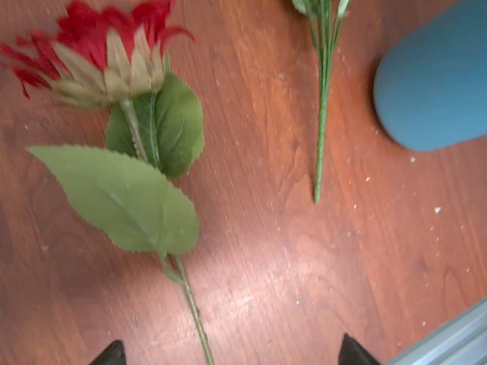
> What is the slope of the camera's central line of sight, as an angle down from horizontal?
Roughly 71°
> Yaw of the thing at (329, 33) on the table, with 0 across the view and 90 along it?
Roughly 89°
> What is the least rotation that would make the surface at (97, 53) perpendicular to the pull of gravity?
Roughly 52°
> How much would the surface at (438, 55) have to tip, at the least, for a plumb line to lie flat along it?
Roughly 4°
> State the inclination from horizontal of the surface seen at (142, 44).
Roughly 56°
